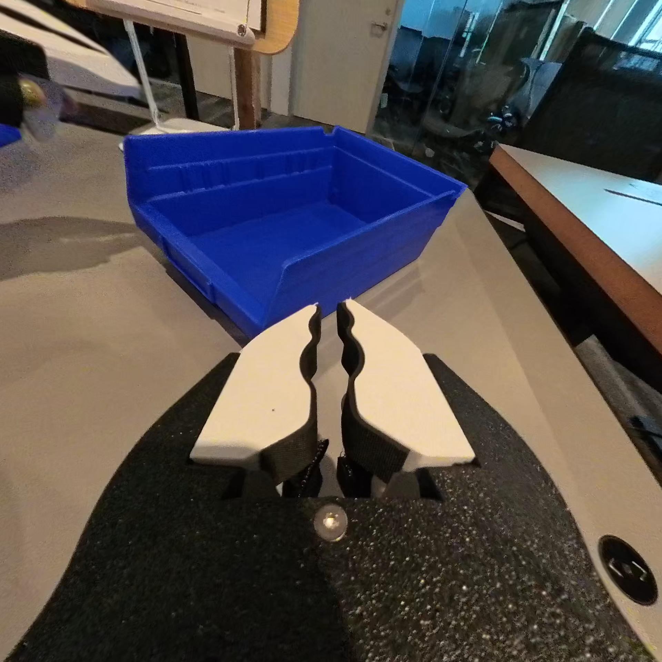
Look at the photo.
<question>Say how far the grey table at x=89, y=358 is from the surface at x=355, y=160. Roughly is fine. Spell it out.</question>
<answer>three hundred eighty-seven millimetres</answer>
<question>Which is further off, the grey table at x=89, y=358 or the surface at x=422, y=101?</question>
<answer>the surface at x=422, y=101</answer>
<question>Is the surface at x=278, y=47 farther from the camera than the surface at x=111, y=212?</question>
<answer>yes</answer>
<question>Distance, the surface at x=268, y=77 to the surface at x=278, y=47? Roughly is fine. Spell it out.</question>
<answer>three thousand five hundred seventy-four millimetres</answer>
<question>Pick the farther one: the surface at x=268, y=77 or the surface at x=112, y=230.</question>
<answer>the surface at x=268, y=77</answer>
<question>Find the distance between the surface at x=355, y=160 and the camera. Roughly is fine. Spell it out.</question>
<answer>three hundred ninety-four millimetres</answer>
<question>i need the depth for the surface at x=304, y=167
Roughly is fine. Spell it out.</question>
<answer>three hundred eighty-seven millimetres</answer>
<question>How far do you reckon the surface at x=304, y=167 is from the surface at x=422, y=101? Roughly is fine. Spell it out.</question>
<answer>four thousand one hundred twenty-seven millimetres</answer>
